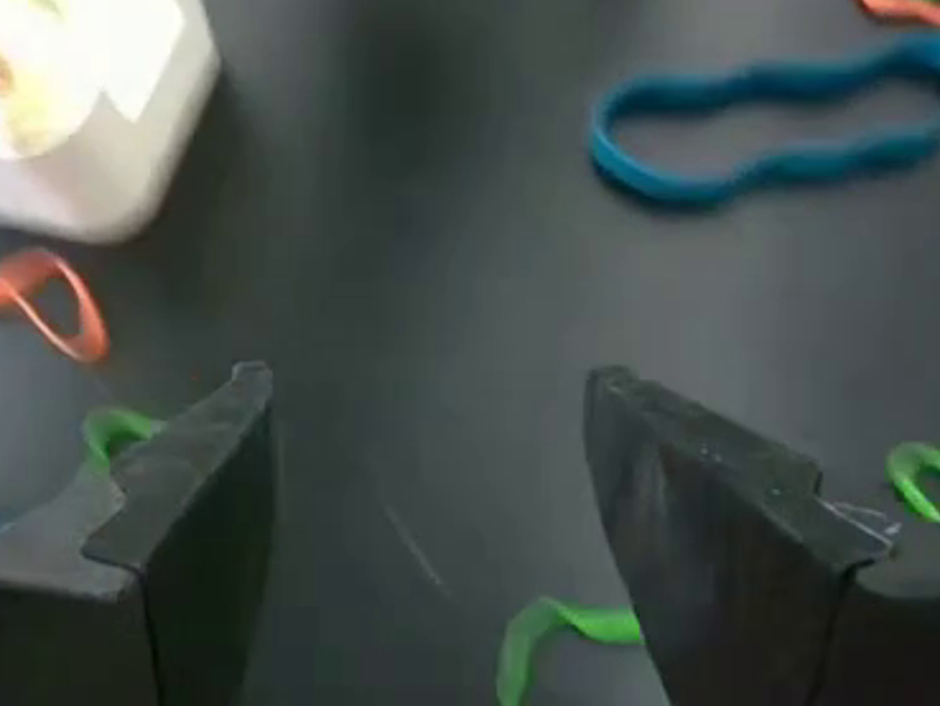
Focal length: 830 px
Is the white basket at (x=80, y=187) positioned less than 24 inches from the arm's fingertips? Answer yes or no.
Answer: yes
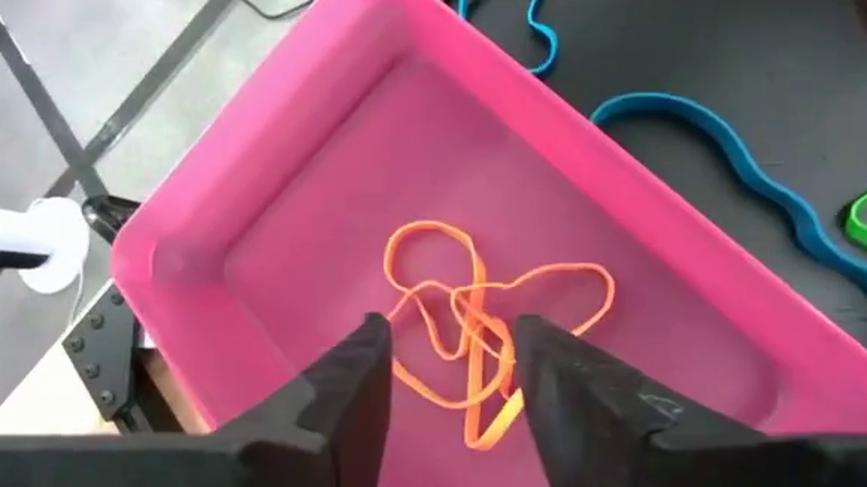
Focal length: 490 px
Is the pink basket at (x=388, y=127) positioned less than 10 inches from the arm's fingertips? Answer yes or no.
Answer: yes
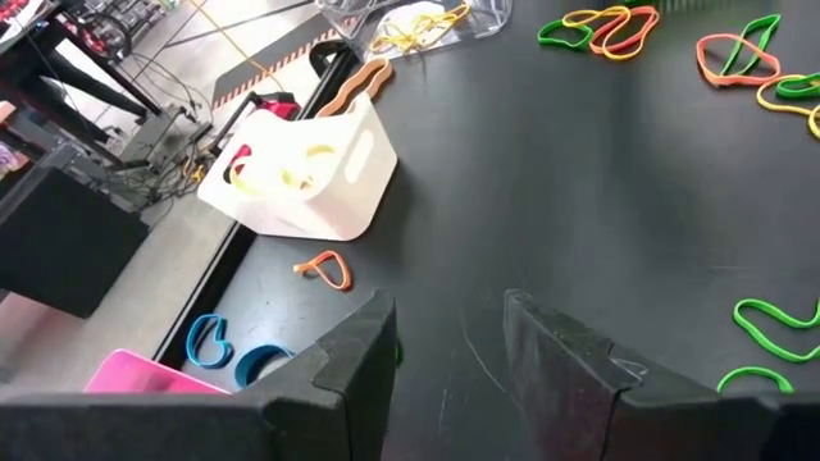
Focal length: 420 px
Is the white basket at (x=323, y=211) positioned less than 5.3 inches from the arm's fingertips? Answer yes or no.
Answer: no
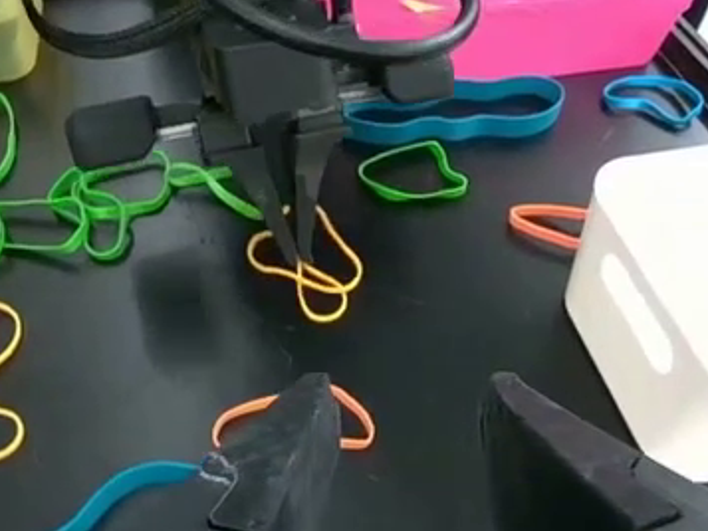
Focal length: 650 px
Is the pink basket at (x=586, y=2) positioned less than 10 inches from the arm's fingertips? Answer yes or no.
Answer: no
